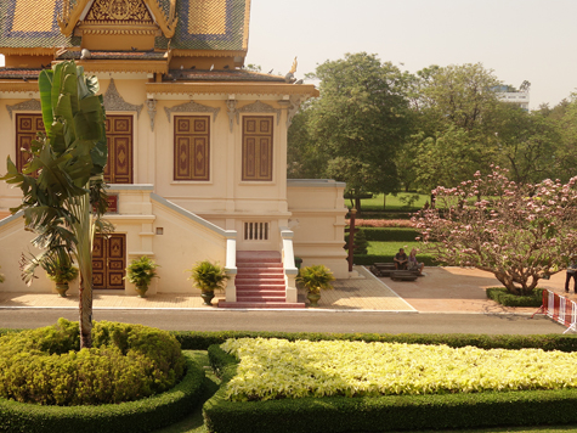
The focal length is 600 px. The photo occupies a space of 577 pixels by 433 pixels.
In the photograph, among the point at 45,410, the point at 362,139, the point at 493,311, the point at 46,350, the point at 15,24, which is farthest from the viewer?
the point at 362,139

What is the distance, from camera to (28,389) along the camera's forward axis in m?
10.2

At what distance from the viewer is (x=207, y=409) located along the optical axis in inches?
397

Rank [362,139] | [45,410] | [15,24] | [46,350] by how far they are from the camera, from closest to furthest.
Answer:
1. [45,410]
2. [46,350]
3. [15,24]
4. [362,139]

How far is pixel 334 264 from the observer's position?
2608 cm

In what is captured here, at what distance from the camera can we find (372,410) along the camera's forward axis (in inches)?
418

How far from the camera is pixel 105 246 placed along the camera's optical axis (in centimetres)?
2137

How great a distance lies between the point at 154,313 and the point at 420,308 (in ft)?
29.7

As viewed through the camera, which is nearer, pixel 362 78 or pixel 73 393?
pixel 73 393

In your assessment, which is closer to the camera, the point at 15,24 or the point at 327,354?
the point at 327,354

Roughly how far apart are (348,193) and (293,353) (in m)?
38.7

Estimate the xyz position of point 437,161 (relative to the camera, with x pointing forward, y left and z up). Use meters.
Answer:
(43.83, -10.40, 3.91)

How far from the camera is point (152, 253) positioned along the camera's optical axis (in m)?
21.5

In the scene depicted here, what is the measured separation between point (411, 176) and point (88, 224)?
132 ft

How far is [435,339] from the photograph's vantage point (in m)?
15.2

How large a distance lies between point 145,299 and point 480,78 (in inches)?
1590

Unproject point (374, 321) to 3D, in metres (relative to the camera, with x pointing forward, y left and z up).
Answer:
(19.13, -2.62, -3.25)

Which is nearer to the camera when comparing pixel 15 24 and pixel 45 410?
pixel 45 410

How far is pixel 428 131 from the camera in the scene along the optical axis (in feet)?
169

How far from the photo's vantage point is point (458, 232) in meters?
21.4

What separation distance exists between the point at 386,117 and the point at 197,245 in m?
29.5

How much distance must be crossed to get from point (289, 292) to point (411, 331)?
184 inches

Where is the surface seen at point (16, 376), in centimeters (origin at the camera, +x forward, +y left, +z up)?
(1024, 481, -283)
